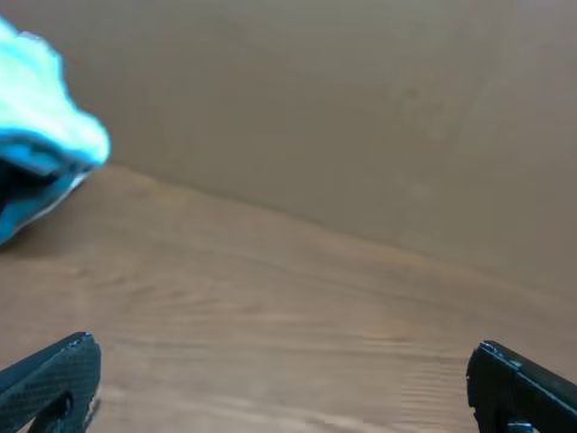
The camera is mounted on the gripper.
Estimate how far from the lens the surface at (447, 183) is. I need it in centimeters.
67 cm

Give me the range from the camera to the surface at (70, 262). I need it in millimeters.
375 mm

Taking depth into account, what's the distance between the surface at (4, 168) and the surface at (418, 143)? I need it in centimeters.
55 cm

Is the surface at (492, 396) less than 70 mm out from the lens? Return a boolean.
False

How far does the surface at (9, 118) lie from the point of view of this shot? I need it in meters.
0.29 m

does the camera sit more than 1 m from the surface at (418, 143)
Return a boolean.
False

